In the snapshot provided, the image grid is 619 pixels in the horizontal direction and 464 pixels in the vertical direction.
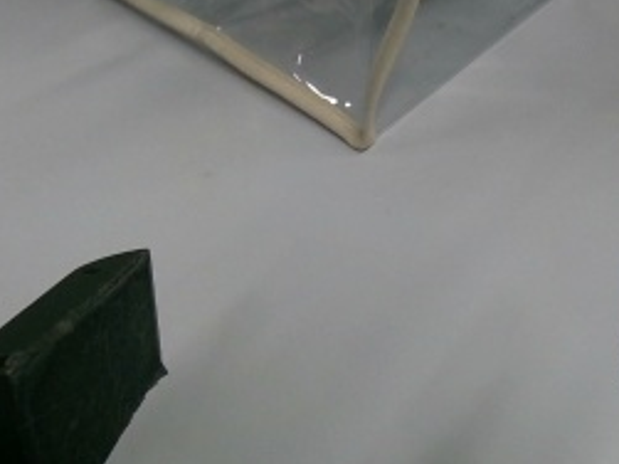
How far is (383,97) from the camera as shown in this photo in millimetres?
278

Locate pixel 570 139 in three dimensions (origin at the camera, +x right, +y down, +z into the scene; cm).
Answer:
(13.2, -4.7, 26.2)

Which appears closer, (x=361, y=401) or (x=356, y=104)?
(x=361, y=401)

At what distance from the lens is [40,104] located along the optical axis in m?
0.268

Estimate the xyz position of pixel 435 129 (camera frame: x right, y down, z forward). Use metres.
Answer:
(0.063, -0.051, 0.264)

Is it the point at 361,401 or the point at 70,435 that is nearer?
the point at 70,435

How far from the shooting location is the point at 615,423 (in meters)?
0.174

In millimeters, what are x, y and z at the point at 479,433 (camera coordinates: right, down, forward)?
(56, 66, 172)

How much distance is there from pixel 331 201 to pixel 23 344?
6.94 inches

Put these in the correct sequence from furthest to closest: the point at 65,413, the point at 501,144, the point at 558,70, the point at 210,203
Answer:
the point at 558,70 > the point at 501,144 > the point at 210,203 > the point at 65,413

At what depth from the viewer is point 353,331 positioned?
19.5 cm

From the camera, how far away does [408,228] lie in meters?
0.225

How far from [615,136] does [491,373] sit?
15.6 centimetres

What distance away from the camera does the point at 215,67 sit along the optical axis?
0.288 m

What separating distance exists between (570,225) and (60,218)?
0.216 meters

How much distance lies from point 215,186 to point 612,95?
221 mm

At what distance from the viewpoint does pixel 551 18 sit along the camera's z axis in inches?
12.99

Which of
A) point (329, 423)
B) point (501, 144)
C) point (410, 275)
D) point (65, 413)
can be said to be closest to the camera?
point (65, 413)

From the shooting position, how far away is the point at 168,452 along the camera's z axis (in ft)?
0.553

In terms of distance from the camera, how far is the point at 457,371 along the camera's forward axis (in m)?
0.186

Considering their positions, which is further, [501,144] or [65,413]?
[501,144]

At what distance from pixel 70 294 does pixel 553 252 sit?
0.196 metres
